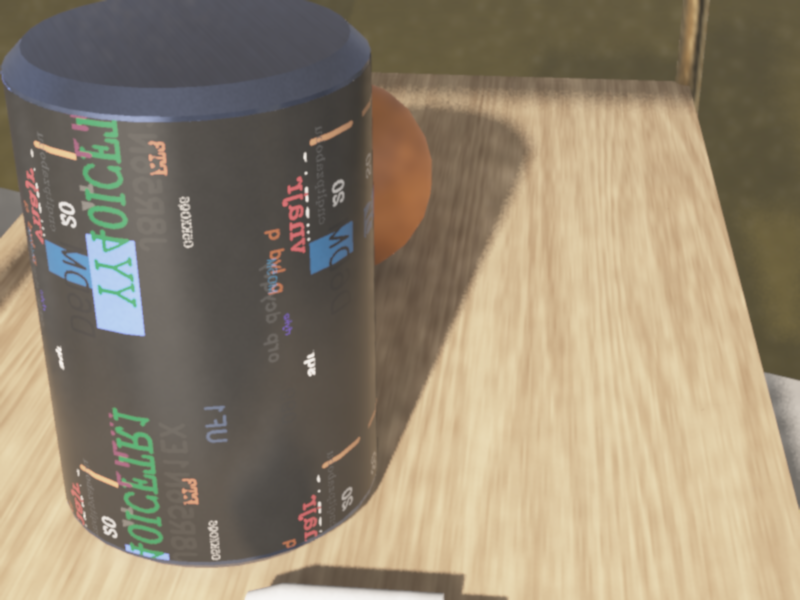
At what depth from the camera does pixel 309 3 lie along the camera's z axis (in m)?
0.29

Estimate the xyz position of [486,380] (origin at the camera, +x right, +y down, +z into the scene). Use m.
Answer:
(0.023, 0.022, 0.361)

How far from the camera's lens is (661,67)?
11.697 feet

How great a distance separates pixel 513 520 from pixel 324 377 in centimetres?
6.1

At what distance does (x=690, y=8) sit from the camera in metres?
0.56

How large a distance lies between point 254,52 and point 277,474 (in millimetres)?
88

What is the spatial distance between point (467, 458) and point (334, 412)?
0.06 meters

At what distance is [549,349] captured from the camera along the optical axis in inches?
14.79

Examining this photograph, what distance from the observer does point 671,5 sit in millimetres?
4088

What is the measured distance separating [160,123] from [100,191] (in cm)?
1.9

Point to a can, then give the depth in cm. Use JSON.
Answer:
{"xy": [202, 269], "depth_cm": 25.4}

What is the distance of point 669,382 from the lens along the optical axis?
1.181 feet

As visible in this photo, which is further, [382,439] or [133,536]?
[382,439]

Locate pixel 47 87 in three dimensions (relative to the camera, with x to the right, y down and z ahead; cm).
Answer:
(-6.5, -3.9, 24.7)

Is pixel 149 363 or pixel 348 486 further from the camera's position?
pixel 348 486

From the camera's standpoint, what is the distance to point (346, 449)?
11.54 inches

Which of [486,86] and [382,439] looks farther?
[486,86]

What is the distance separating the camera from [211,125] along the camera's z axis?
0.791ft
